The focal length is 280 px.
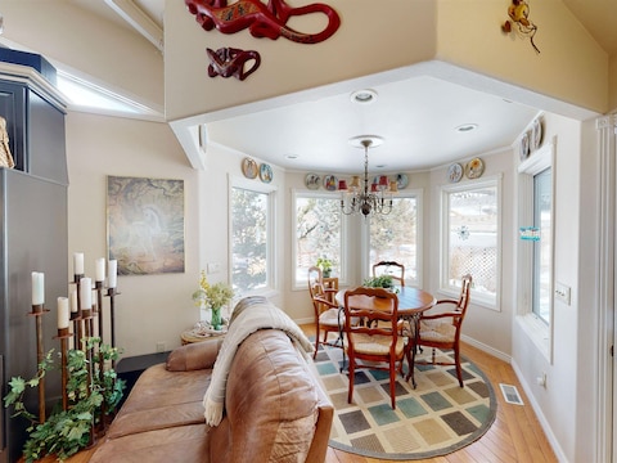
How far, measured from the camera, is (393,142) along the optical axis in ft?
9.75

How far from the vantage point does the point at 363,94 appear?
1.93m

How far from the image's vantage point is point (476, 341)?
3.47m

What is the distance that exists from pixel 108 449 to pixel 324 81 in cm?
202

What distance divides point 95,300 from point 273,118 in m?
2.12

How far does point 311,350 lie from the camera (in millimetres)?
1818

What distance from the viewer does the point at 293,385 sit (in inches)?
44.4

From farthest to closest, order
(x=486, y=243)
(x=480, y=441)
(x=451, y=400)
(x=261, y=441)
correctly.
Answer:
(x=486, y=243) → (x=451, y=400) → (x=480, y=441) → (x=261, y=441)

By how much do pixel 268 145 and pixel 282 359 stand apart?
2.55 m

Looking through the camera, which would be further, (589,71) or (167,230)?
(167,230)

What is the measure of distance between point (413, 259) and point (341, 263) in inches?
47.2

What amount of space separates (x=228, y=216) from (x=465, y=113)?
106 inches

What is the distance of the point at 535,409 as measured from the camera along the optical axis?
2167 millimetres

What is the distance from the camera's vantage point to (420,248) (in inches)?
169

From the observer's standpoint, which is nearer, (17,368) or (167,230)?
(17,368)

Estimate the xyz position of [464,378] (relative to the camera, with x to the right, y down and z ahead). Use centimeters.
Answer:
(160, 149, 272)

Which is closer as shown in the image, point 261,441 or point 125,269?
point 261,441

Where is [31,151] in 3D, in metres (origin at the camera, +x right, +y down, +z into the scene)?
(-1.92, -0.57, 2.24)

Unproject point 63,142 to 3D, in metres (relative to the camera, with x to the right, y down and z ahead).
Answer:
(-2.02, -0.75, 2.64)

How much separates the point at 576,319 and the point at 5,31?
177 inches

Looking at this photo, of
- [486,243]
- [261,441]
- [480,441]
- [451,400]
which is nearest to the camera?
[261,441]

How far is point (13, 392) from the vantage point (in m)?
1.94

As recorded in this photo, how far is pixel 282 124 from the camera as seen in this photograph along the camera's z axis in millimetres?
2585
